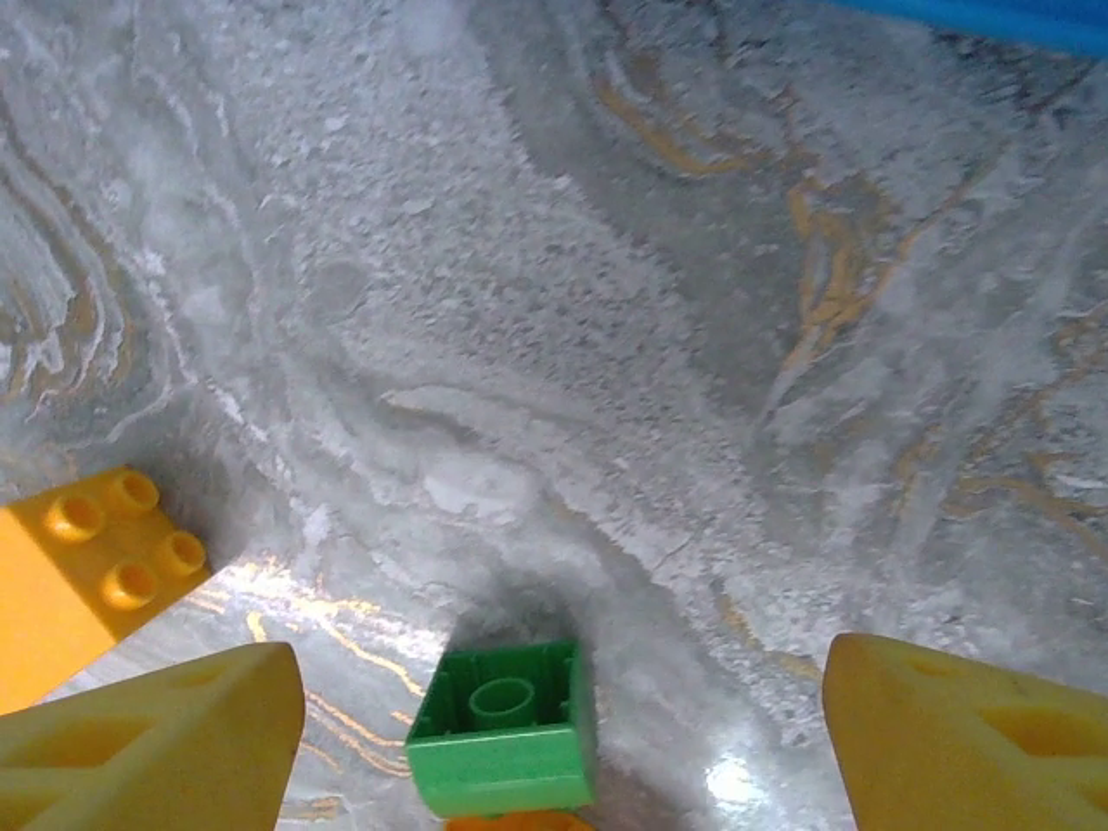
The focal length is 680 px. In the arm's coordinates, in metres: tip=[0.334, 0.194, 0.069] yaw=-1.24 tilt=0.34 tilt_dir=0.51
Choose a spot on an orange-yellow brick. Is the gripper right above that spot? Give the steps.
Orange-yellow brick: at (94, 561)
Where the gripper would land: (577, 552)
Gap right in the image: about -0.089 m
Gap up in the image: about 0.007 m
Image right, in the arm's axes = (cos(yaw), sin(yaw)) = (cos(-1.24), sin(-1.24)) = (0.325, -0.946)
Image up, in the arm's axes = (-sin(yaw), cos(yaw)) = (0.946, 0.325)
Move = gap right * image right + gap up * image up = -0.089 * (0.325, -0.946) + 0.007 * (0.946, 0.325) = (-0.022, 0.086) m
New position = tip + move = (0.334, 0.194) + (-0.022, 0.086) = (0.312, 0.280) m
Distance to move = sqrt((-0.022)^2 + 0.086^2) = 0.089 m
Lined up (within 0.02 m)? 0.089 >= 0.02, so no
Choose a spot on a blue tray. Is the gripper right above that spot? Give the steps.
Blue tray: at (1044, 30)
Where the gripper would land: (577, 552)
Gap right in the image: about 0.089 m
Gap up in the image: about 0.102 m
Image right, in the arm's axes = (cos(yaw), sin(yaw)) = (cos(-1.24), sin(-1.24)) = (0.325, -0.946)
Image up, in the arm's axes = (-sin(yaw), cos(yaw)) = (0.946, 0.325)
Move = gap right * image right + gap up * image up = 0.089 * (0.325, -0.946) + 0.102 * (0.946, 0.325) = (0.125, -0.051) m
New position = tip + move = (0.334, 0.194) + (0.125, -0.051) = (0.459, 0.143) m
Distance to move = sqrt(0.125^2 + (-0.051)^2) = 0.135 m
Lined up (within 0.02 m)? 0.135 >= 0.02, so no
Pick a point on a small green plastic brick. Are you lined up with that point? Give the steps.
Small green plastic brick: at (502, 740)
Where the gripper would land: (577, 552)
Gap right in the image: about -0.013 m
Gap up in the image: about -0.025 m
Image right, in the arm's axes = (cos(yaw), sin(yaw)) = (cos(-1.24), sin(-1.24)) = (0.325, -0.946)
Image up, in the arm's axes = (-sin(yaw), cos(yaw)) = (0.946, 0.325)
Move = gap right * image right + gap up * image up = -0.013 * (0.325, -0.946) + (-0.025) * (0.946, 0.325) = (-0.028, 0.004) m
New position = tip + move = (0.334, 0.194) + (-0.028, 0.004) = (0.306, 0.198) m
Distance to move = sqrt((-0.028)^2 + 0.004^2) = 0.028 m
Lined up (within 0.02 m)? 0.028 >= 0.02, so no
